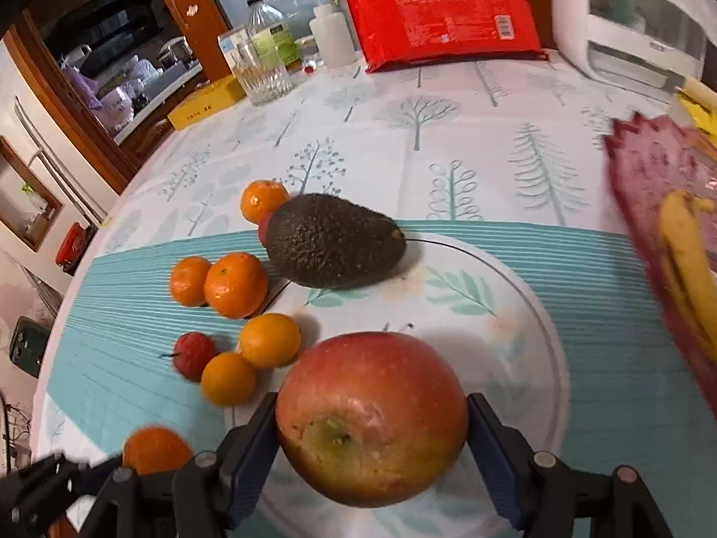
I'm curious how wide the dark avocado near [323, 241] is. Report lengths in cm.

5.2

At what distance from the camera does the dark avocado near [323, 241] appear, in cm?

16.0

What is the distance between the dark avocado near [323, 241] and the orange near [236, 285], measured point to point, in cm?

6.7

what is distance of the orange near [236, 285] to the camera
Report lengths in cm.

18.2

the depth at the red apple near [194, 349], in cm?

17.6

